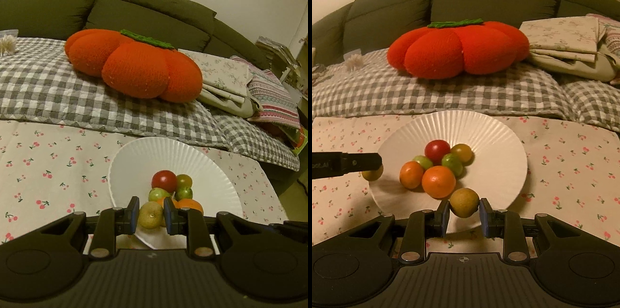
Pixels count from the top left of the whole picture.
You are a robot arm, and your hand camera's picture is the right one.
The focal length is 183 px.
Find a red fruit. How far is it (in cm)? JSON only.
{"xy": [437, 150], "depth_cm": 25.7}
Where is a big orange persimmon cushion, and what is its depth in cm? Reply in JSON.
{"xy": [457, 49], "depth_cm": 30.8}
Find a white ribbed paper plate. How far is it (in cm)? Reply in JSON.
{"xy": [489, 137], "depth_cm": 27.7}
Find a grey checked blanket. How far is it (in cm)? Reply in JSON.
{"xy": [440, 95], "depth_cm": 36.3}
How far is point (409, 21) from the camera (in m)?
0.667
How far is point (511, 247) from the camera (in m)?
0.063
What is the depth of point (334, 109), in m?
0.403
